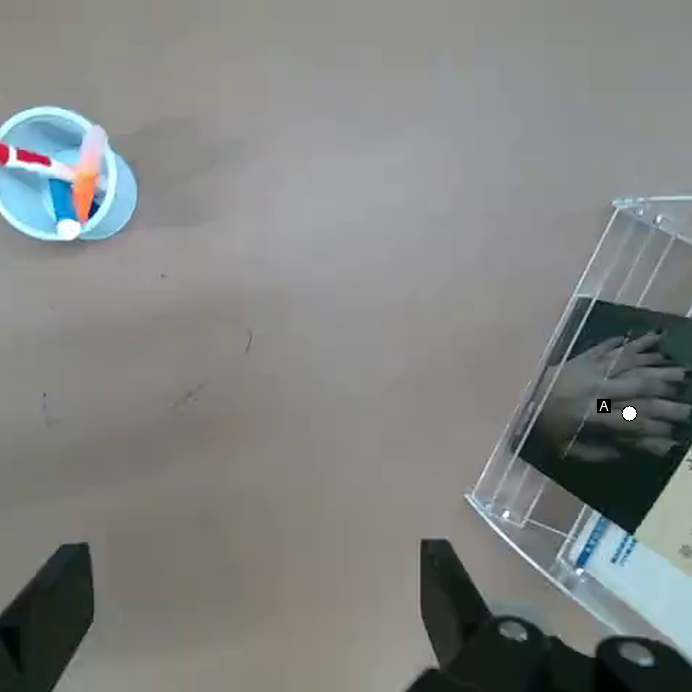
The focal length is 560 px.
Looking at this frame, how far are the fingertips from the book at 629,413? 389mm
